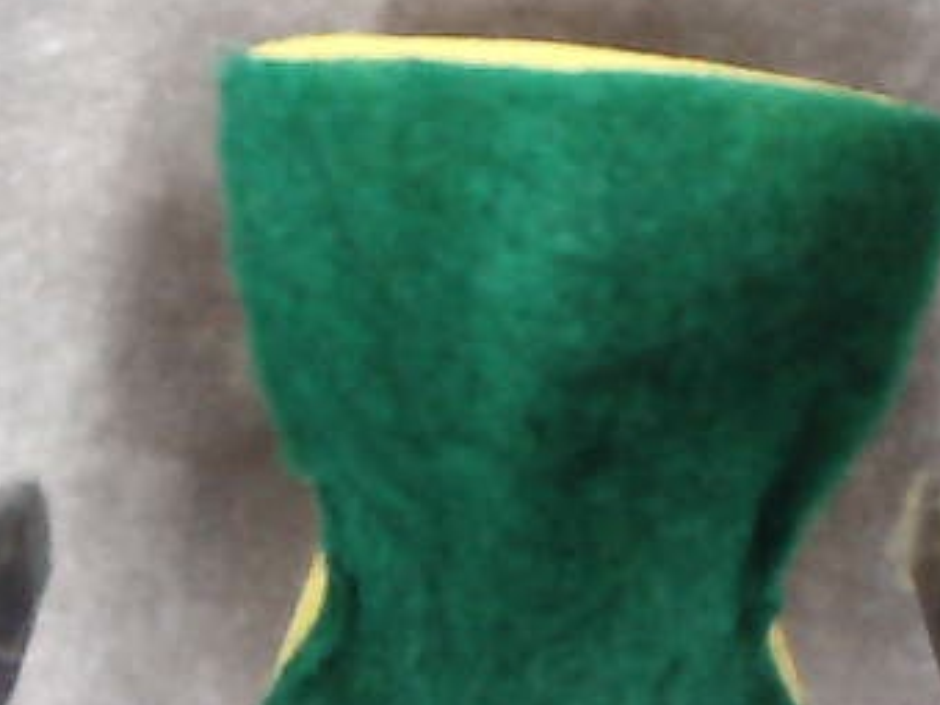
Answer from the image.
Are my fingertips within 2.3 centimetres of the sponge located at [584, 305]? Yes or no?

no

